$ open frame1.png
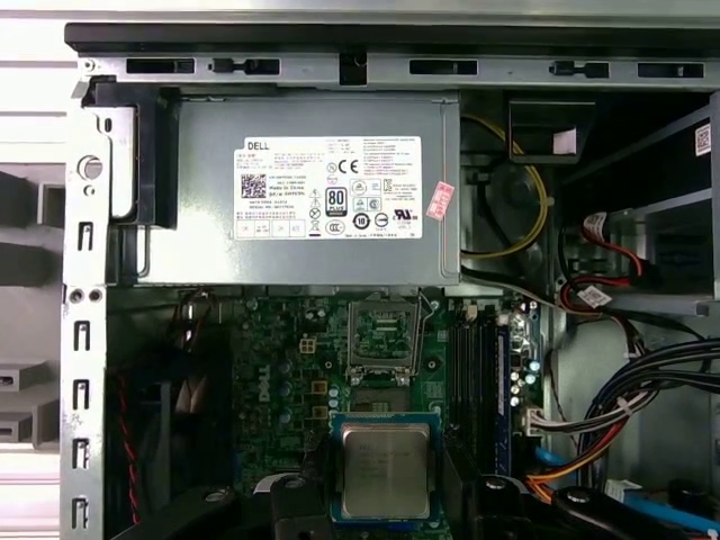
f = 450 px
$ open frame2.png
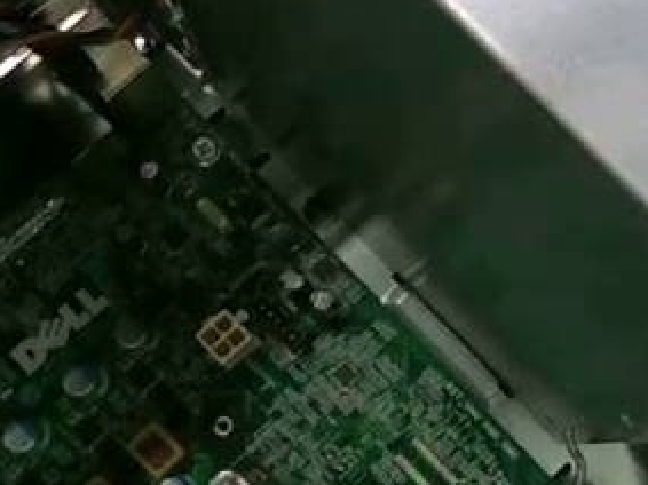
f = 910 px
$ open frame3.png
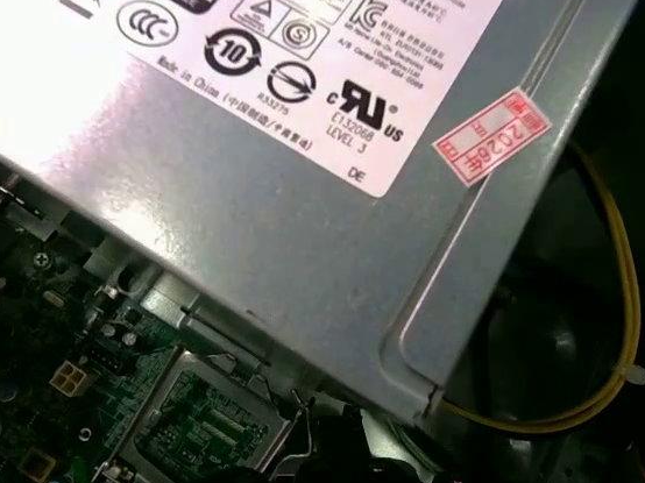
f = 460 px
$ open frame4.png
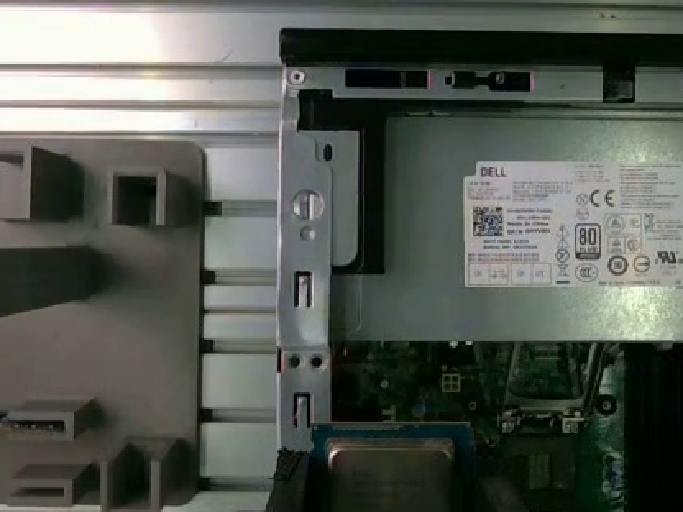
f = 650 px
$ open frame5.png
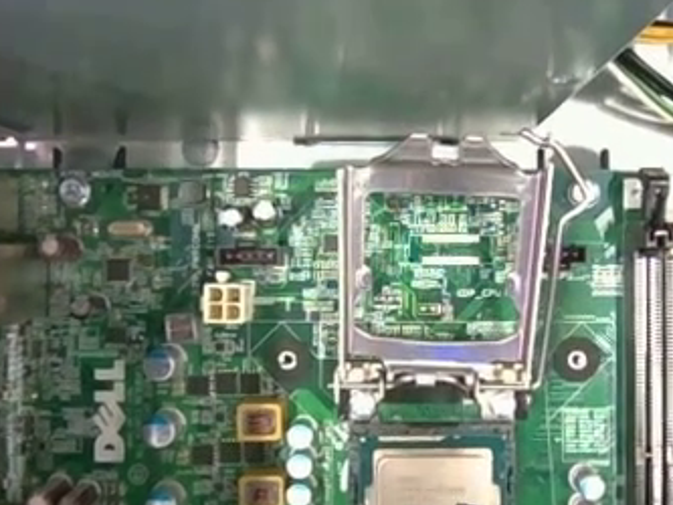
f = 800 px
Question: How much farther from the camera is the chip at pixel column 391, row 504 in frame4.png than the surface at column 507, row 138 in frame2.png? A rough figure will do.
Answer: 44 mm

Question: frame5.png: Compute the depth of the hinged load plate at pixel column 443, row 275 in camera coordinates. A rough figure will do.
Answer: around 208 mm

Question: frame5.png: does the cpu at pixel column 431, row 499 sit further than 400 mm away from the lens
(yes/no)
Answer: no

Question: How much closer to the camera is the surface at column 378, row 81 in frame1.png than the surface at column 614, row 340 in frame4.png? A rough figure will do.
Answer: 45 mm

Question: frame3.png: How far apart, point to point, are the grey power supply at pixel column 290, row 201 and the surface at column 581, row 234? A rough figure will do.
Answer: around 160 mm

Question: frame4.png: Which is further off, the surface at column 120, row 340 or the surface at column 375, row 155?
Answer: the surface at column 120, row 340

